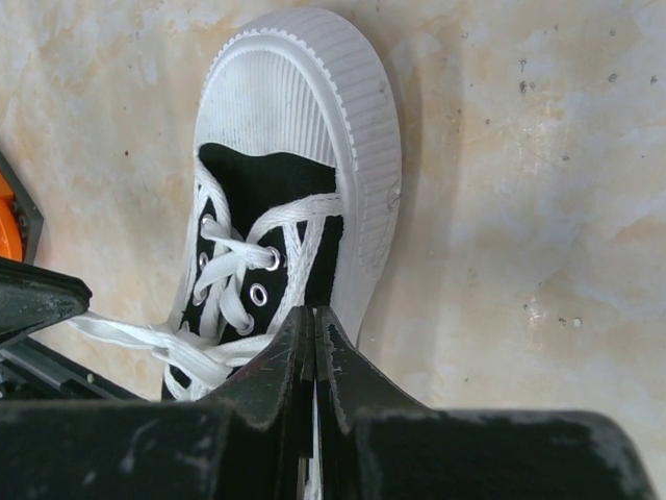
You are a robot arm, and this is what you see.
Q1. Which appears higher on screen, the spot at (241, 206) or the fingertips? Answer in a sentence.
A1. The spot at (241, 206) is higher in the shot.

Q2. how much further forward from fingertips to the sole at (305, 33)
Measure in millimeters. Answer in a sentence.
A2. The along-axis distance from the fingertips to the sole at (305, 33) works out to 66 millimeters.

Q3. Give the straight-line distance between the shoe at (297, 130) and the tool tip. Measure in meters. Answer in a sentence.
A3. Measured at the fingertips, my distance to the shoe at (297, 130) is 0.061 meters.

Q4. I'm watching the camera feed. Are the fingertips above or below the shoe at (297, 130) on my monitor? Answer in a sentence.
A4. The fingertips appear below the shoe at (297, 130) in the photo.

